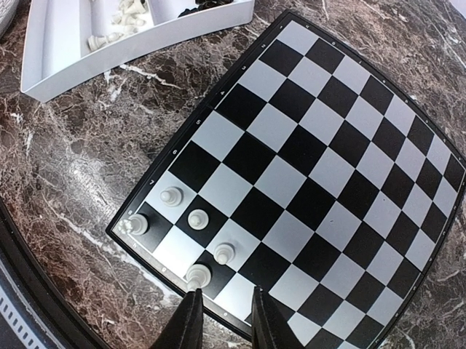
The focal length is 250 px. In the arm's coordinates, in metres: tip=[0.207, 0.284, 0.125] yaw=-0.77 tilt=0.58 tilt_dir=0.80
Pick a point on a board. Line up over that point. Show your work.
Board: at (317, 171)
Spot straight below the gripper: (228, 257)
Gap right in the picture ~ 0.074 m
Gap up in the picture ~ 0.067 m
Picture right, in the arm's axes = (cos(yaw), sin(yaw)) = (cos(-0.77), sin(-0.77)) = (0.718, -0.696)
Picture up, in the arm's axes = (-sin(yaw), cos(yaw)) = (0.696, 0.718)
Move = gap right * picture right + gap up * picture up = 0.074 * (0.718, -0.696) + 0.067 * (0.696, 0.718) = (0.100, -0.003) m
Target = tip + move = (0.207, 0.284) + (0.100, -0.003) = (0.307, 0.281) m
Distance to move = sqrt(0.100**2 + (-0.003)**2) = 0.100 m
Lined up to begin with (within 0.02 m)? 0.100 >= 0.02, so no
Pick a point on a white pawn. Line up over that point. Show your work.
White pawn: at (198, 218)
Spot straight below the gripper: (228, 257)
Gap right in the picture ~ -0.022 m
Gap up in the picture ~ 0.031 m
Picture right, in the arm's axes = (cos(yaw), sin(yaw)) = (cos(-0.77), sin(-0.77)) = (0.718, -0.696)
Picture up, in the arm's axes = (-sin(yaw), cos(yaw)) = (0.696, 0.718)
Move = gap right * picture right + gap up * picture up = -0.022 * (0.718, -0.696) + 0.031 * (0.696, 0.718) = (0.006, 0.038) m
Target = tip + move = (0.207, 0.284) + (0.006, 0.038) = (0.213, 0.322) m
Distance to move = sqrt(0.006**2 + 0.038**2) = 0.038 m
Lined up to begin with (within 0.02 m)? 0.038 >= 0.02, so no
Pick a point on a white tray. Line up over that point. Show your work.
White tray: at (59, 62)
Spot straight below the gripper: (228, 257)
Gap right in the picture ~ -0.203 m
Gap up in the picture ~ 0.206 m
Picture right, in the arm's axes = (cos(yaw), sin(yaw)) = (cos(-0.77), sin(-0.77)) = (0.718, -0.696)
Picture up, in the arm's axes = (-sin(yaw), cos(yaw)) = (0.696, 0.718)
Move = gap right * picture right + gap up * picture up = -0.203 * (0.718, -0.696) + 0.206 * (0.696, 0.718) = (-0.002, 0.289) m
Target = tip + move = (0.207, 0.284) + (-0.002, 0.289) = (0.205, 0.573) m
Distance to move = sqrt((-0.002)**2 + 0.289**2) = 0.289 m
Lined up to begin with (within 0.02 m)? 0.289 >= 0.02, so no
